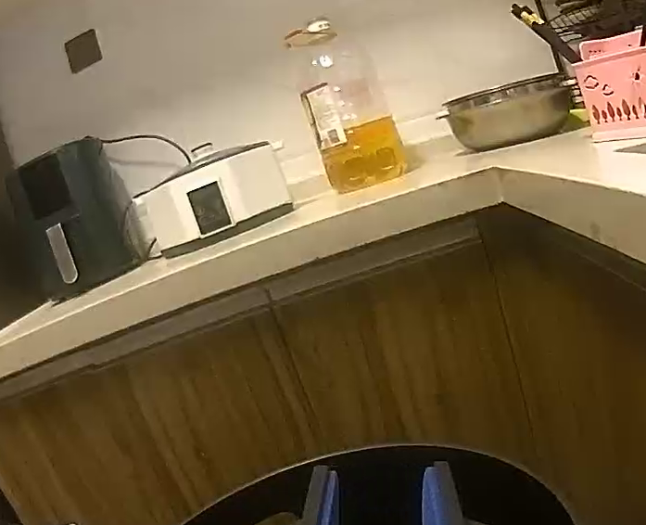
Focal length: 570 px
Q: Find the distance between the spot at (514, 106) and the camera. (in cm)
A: approx. 100.6 cm
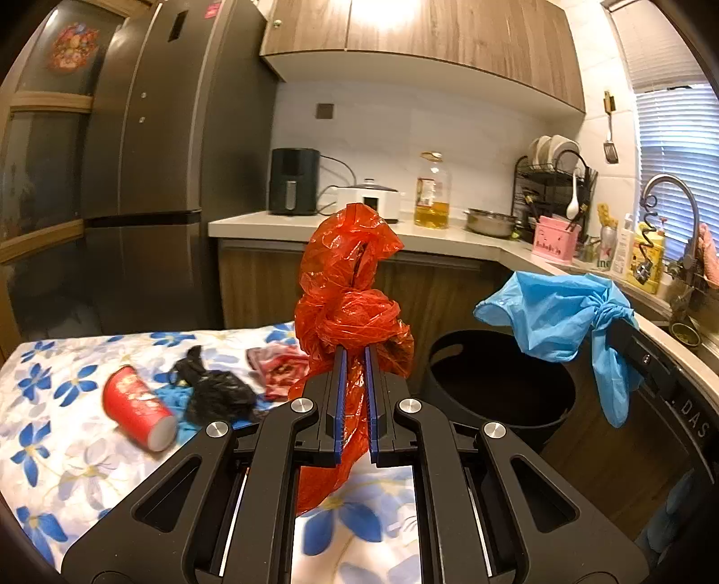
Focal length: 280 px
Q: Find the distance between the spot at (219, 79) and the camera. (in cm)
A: approx. 64.5 cm
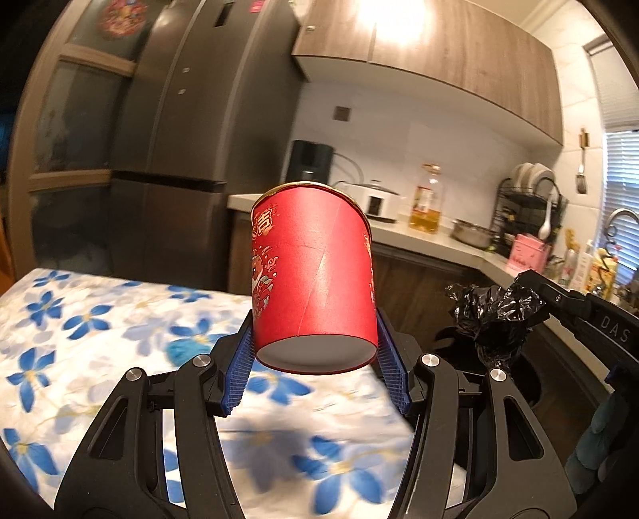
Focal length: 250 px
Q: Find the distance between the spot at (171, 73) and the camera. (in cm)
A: approx. 66.9 cm
